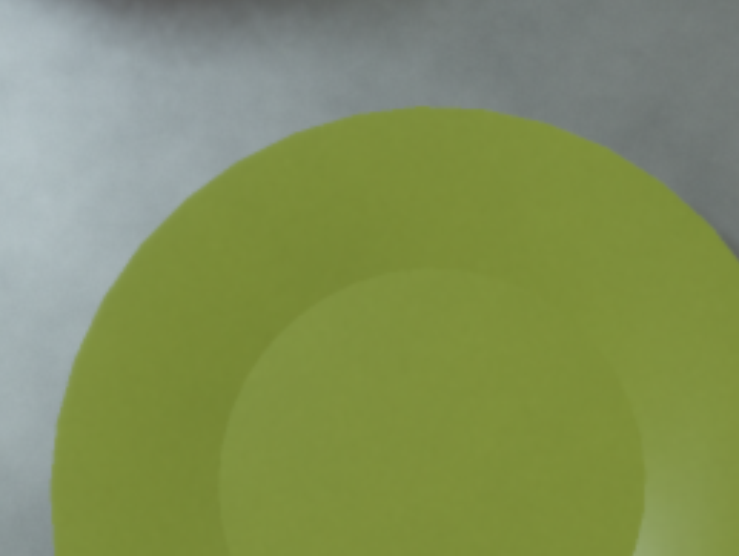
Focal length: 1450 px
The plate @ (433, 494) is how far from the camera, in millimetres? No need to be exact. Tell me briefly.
Depth: 438 mm.

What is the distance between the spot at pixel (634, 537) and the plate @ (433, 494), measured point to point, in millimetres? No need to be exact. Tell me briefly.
About 61 mm, straight-line.

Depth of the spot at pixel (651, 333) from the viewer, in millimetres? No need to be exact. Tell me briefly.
Close to 432 mm.

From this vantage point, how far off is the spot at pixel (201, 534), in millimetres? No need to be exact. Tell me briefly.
Maybe 443 mm.

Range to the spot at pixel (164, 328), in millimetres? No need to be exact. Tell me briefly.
Approximately 448 mm.

